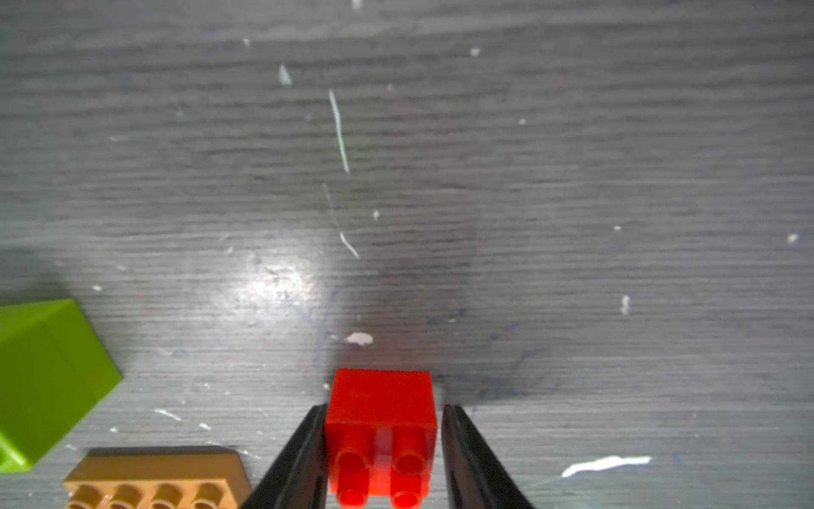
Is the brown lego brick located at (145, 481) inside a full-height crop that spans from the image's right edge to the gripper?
No.

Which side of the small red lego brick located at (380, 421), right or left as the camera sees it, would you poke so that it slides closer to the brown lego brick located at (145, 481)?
Right.

